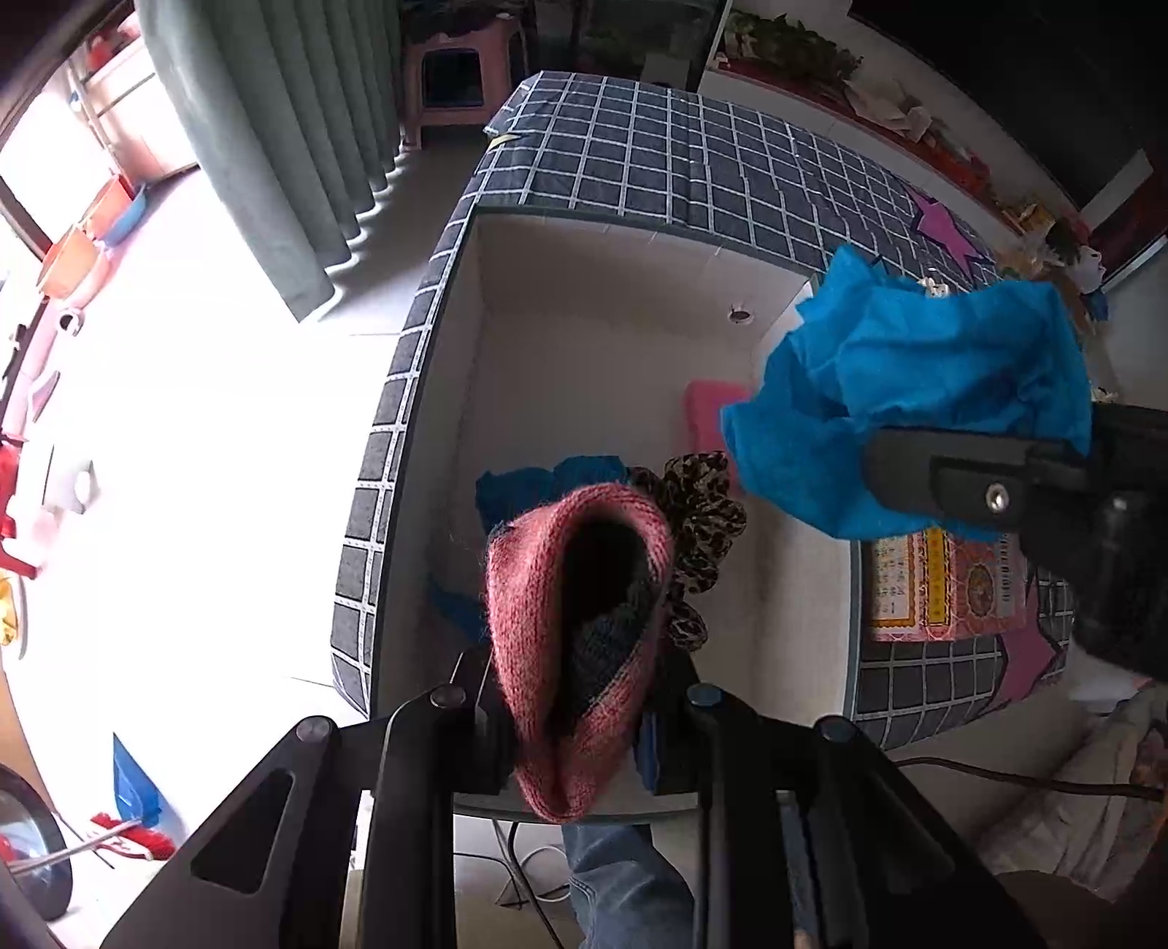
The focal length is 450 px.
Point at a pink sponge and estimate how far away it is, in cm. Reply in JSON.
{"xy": [703, 400], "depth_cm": 27.5}
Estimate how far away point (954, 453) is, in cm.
6.3
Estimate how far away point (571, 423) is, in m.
0.275
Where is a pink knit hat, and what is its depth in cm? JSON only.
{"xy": [577, 574], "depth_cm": 8.5}
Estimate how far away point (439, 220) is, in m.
0.983
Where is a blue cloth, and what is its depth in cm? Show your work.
Location: (517, 492)
Opposite edges: (476, 507), (611, 456)
Apparent span = √((611 − 476)² + (507 − 456)²) = 144 px
Physical span ≈ 7.4 cm
Depth = focal length × physical span ÷ apparent span = 450 × 7.4 ÷ 144 = 23.1 cm
